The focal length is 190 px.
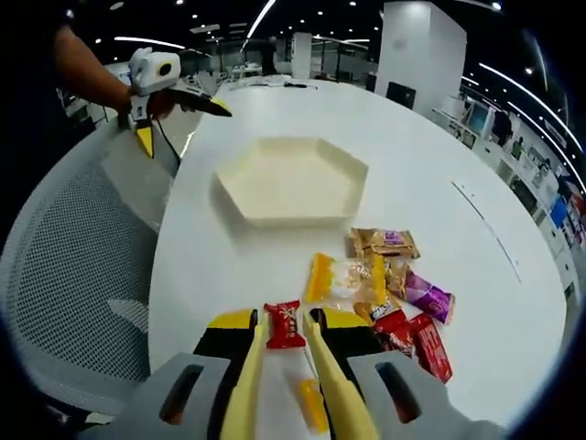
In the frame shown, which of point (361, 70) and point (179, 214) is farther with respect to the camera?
point (361, 70)

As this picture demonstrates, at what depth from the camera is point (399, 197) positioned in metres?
0.273

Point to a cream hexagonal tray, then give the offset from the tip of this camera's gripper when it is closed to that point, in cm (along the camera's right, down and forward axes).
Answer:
[291, 179], offset (-0.8, -12.1, 15.3)

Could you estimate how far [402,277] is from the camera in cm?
16.7

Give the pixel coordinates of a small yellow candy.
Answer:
(311,403)

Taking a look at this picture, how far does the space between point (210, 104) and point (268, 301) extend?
316 millimetres

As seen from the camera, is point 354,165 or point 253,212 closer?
point 253,212

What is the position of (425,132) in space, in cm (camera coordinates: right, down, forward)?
(55.9, -37.6, 58.4)

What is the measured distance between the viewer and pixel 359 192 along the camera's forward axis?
23.1cm

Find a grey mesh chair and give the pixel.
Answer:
[81,257]

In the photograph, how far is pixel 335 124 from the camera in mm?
482

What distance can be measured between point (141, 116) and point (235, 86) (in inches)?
42.74

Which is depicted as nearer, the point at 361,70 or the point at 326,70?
the point at 361,70

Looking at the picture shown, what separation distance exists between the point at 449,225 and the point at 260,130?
0.444 meters

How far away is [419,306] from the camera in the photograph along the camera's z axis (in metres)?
0.150

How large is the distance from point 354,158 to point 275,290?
22.6cm

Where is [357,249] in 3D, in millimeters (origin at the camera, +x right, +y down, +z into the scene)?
(70, 27, 190)

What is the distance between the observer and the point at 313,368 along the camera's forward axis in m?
0.122

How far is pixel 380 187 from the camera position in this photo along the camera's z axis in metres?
0.287

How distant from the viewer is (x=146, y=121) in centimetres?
18.5

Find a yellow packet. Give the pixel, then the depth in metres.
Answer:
(334, 275), 0.165 metres
